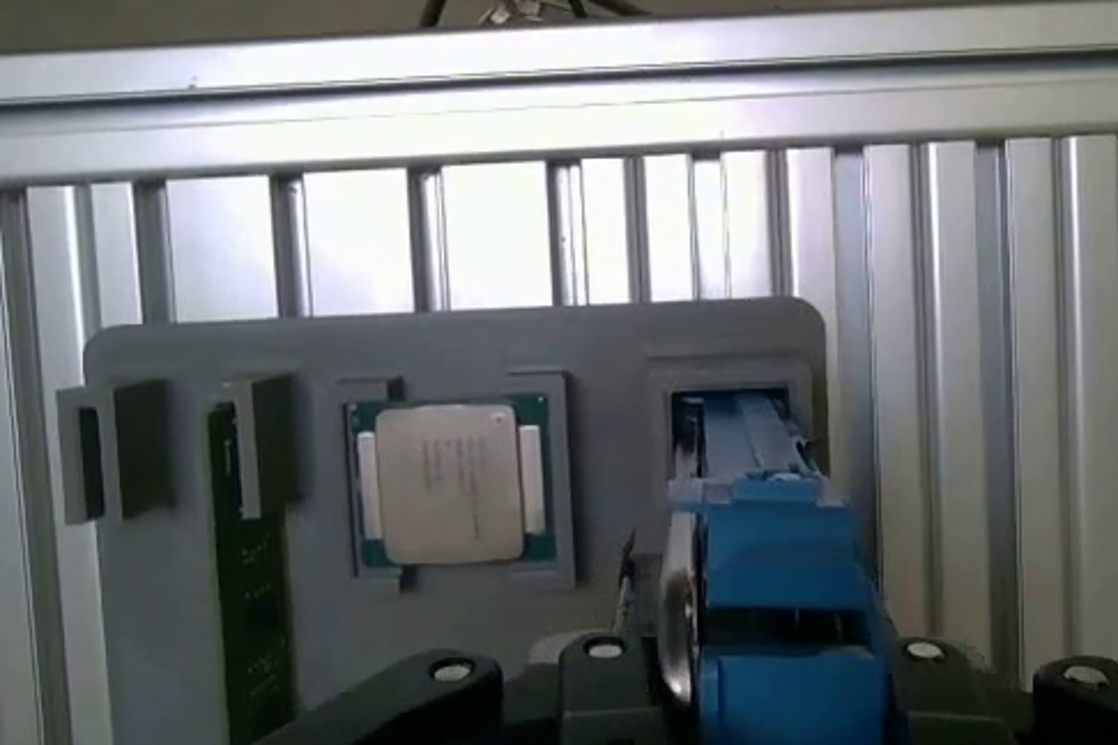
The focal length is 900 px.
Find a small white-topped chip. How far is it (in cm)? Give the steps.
Pixel: (445, 456)
Edge pixels: (444, 406), (454, 562)
Span in the image = √((454 - 444)² + (562 - 406)²) = 156 px
Real span ≈ 4.2 cm
Depth = focal length × real span / span in the image = 900 × 4.2 / 156 = 24.2 cm
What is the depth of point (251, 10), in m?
1.019
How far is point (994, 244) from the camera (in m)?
0.256
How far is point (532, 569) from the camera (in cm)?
24.3
